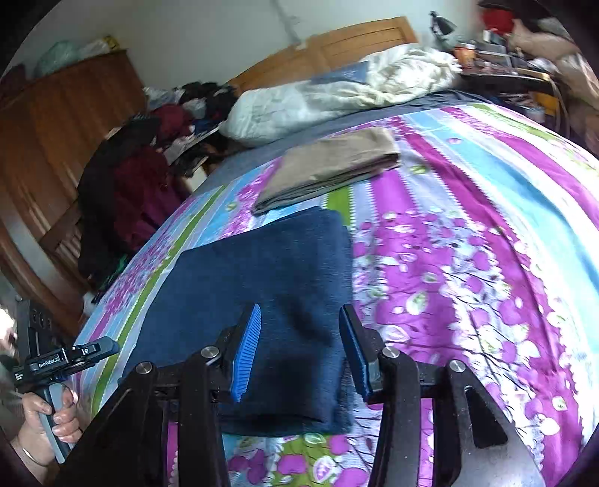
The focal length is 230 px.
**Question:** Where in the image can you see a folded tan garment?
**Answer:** (330, 169)

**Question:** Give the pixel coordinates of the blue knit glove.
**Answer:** no blue knit glove visible

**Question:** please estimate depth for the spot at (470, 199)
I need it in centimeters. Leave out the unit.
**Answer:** 24.8

